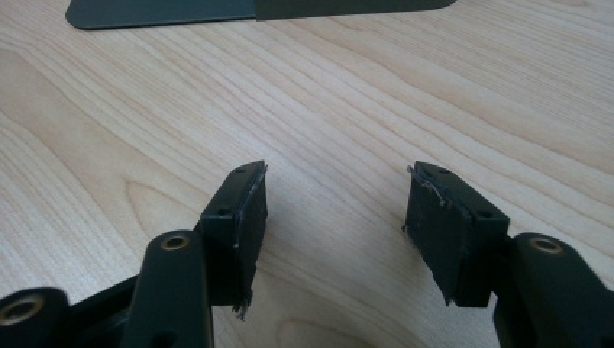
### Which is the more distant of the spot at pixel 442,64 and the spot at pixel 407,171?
The spot at pixel 442,64

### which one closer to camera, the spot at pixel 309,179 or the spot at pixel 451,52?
The spot at pixel 309,179

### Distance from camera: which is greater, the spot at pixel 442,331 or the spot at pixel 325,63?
The spot at pixel 325,63

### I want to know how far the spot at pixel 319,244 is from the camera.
About 105 millimetres

